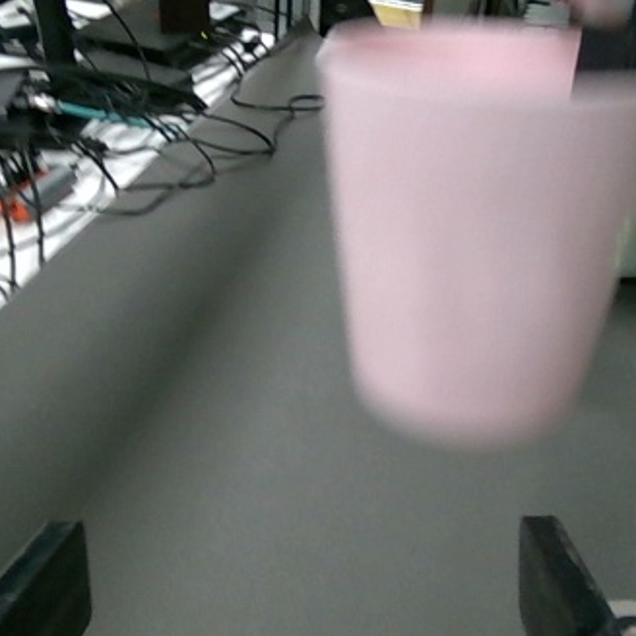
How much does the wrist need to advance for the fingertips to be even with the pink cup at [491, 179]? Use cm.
Something like 5.4 cm.
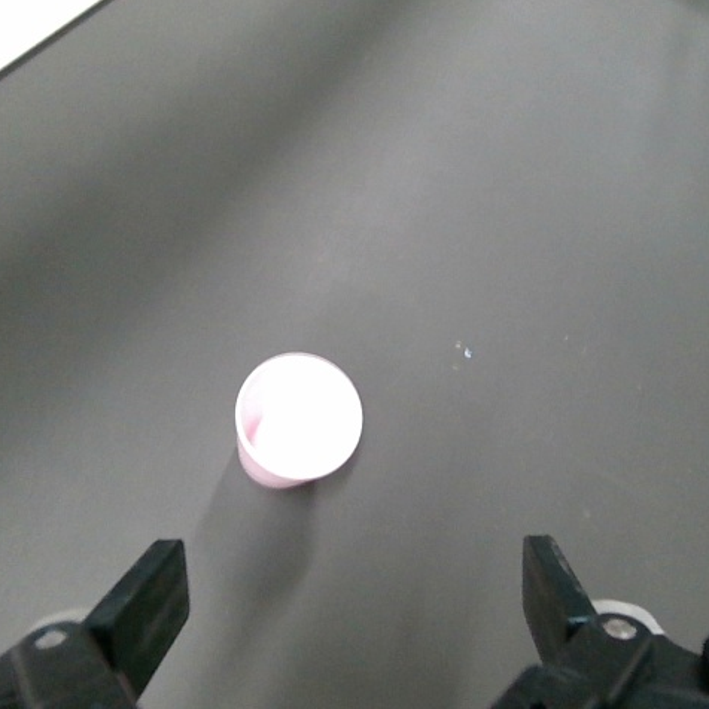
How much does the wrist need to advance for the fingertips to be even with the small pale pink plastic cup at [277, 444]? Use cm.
Something like 24.6 cm.
